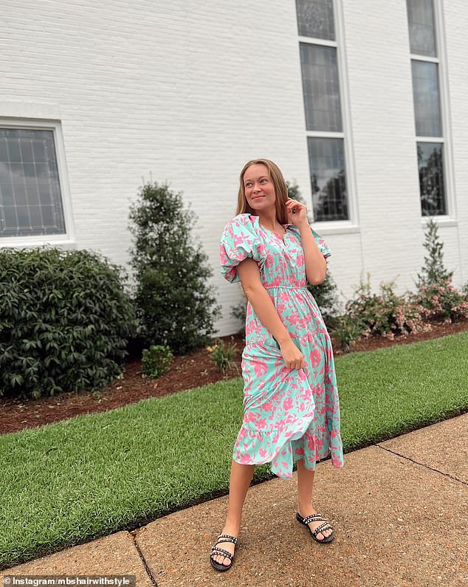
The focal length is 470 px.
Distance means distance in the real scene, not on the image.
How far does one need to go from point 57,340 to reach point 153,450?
2.08 metres

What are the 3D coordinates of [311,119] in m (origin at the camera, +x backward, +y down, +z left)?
(-8.50, -3.14, -1.39)

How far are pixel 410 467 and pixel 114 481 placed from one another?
6.06 feet

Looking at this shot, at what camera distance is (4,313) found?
185 inches

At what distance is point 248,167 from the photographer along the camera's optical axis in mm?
2258

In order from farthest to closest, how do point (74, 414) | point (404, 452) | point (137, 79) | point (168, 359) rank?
1. point (137, 79)
2. point (168, 359)
3. point (74, 414)
4. point (404, 452)

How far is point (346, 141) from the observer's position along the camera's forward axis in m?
8.76

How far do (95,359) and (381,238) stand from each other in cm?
610

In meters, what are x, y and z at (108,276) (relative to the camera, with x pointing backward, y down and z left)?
(-5.41, -0.20, 1.45)

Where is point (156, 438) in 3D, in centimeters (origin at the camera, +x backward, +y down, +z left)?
(-355, 110, 59)

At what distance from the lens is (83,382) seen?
16.4 feet

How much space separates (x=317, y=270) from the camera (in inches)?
89.3

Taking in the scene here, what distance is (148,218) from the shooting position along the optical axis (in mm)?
6336

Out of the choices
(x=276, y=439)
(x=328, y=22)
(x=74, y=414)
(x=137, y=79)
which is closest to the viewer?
(x=276, y=439)

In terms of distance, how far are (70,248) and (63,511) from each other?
174 inches

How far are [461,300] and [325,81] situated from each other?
4.61 metres

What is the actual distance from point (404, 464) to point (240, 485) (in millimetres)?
1361

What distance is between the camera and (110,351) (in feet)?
17.5

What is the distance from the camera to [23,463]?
3277 millimetres

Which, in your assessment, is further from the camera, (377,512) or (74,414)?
(74,414)

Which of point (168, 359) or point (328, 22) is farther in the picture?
point (328, 22)

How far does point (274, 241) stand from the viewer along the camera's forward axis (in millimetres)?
2195

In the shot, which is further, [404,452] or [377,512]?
[404,452]
